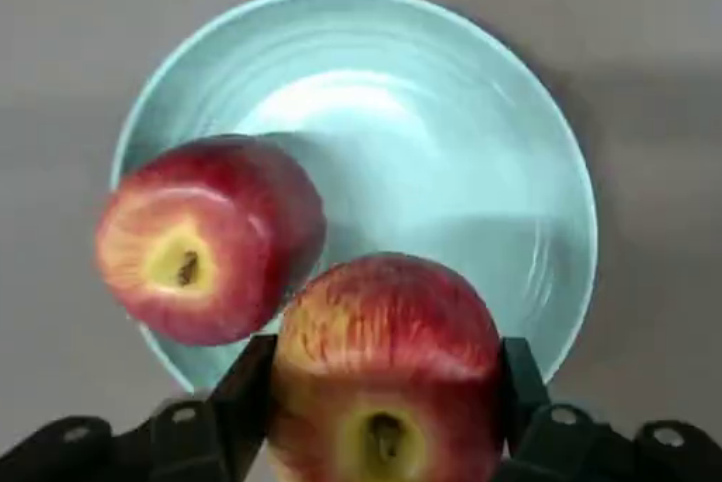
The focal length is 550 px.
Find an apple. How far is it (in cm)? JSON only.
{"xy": [214, 228], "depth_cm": 17.4}
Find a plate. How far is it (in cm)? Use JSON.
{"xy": [438, 152], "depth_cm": 22.9}
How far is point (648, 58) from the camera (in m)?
0.220
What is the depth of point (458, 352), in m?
0.131
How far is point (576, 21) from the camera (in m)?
0.220
